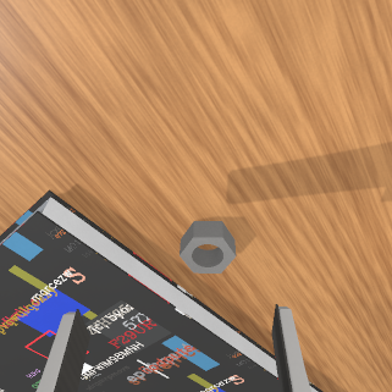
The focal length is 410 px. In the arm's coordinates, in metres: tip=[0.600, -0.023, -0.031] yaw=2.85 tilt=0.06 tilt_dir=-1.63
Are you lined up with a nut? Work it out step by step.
Nut: pixel (208, 256)
Where the gripper would land: (187, 209)
Gap right in the image ≈ 0.007 m
Gap up in the image ≈ -0.022 m
Image right, in the arm's axes = (cos(yaw), sin(yaw)) = (cos(2.85), sin(2.85)) = (-0.958, 0.287)
Image up, in the arm's axes = (-sin(yaw), cos(yaw)) = (-0.287, -0.958)
Move = gap right × image right + gap up × image up = 0.007 × (-0.958, 0.287) + (-0.022) × (-0.287, -0.958) = (0.000, 0.023) m
Target = tip + move = (0.600, -0.023) + (0.000, 0.023) = (0.600, 0.000) m
Distance to move = √(0.000² + 0.023²) = 0.023 m
Lined up (within 0.02 m)? 0.023 ≥ 0.02, so no
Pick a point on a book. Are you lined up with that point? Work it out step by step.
Book: pixel (133, 351)
Where the gripper would land: (187, 209)
Gap right in the image ≈ -0.029 m
Gap up in the image ≈ -0.073 m
Image right, in the arm's axes = (cos(yaw), sin(yaw)) = (cos(2.85), sin(2.85)) = (-0.958, 0.287)
Image up, in the arm's axes = (-sin(yaw), cos(yaw)) = (-0.287, -0.958)
Move = gap right × image right + gap up × image up = -0.029 × (-0.958, 0.287) + (-0.073) × (-0.287, -0.958) = (0.049, 0.062) m
Target = tip + move = (0.600, -0.023) + (0.049, 0.062) = (0.649, 0.039) m
Distance to move = √(0.049² + 0.062²) = 0.079 m
Lined up (within 0.02 m)? 0.079 ≥ 0.02, so no
